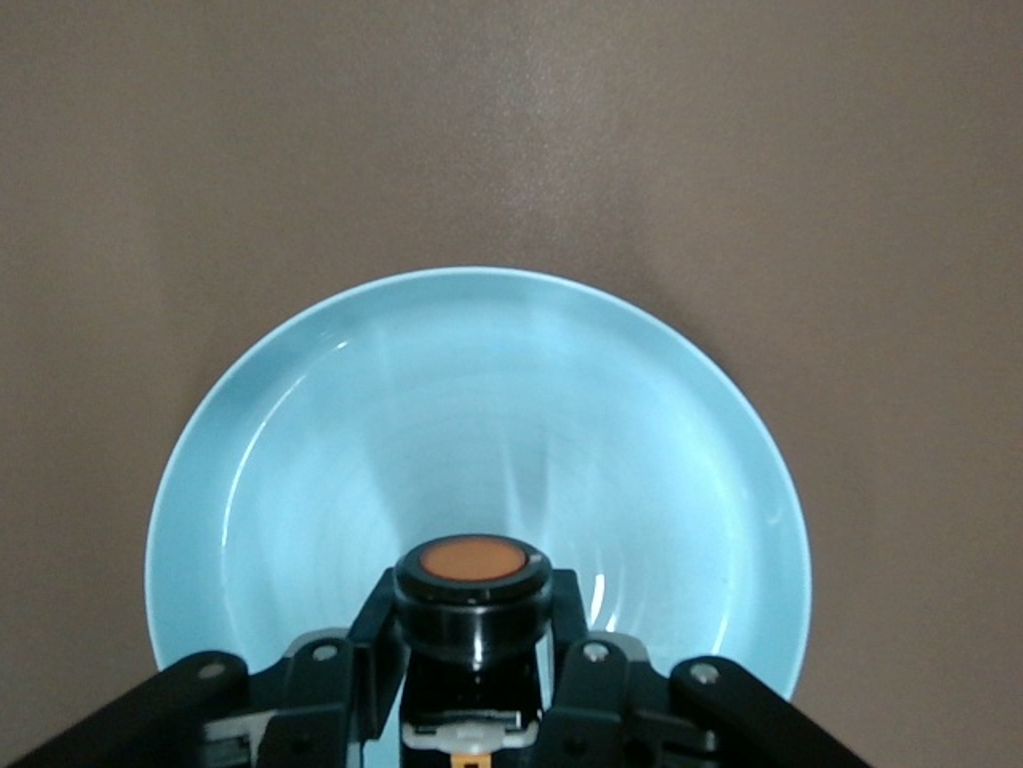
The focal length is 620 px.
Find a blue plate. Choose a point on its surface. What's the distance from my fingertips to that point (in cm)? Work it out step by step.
Where the fingertips would meet: at (477, 625), depth ≈ 16.4 cm
Blue plate: at (432, 404), depth ≈ 17.9 cm
Ahead = object depth - fingertip depth = 17.9 - 16.4 = 1.5 cm
Right of the fingertips ≈ -1.4 cm
Down from the fingertips ≈ -5.8 cm
Distance = √(ahead² + right² + down²) = √(1.5² + (-1.4)² + (-5.8)²) = 6.2 cm
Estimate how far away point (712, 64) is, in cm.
16.9
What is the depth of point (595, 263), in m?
0.177
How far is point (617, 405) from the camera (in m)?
0.177
